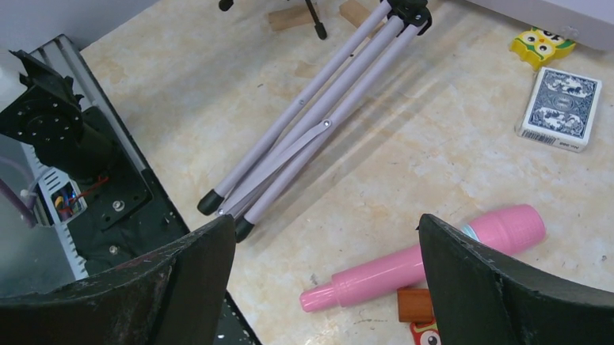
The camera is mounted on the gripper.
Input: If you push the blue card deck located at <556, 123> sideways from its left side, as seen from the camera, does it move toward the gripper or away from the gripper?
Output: away from the gripper
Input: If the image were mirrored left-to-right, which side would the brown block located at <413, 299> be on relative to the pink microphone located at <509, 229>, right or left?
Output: right
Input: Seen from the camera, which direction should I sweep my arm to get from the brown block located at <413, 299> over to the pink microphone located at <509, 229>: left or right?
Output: right
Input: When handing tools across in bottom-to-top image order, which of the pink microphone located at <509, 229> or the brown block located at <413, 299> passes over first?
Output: the brown block
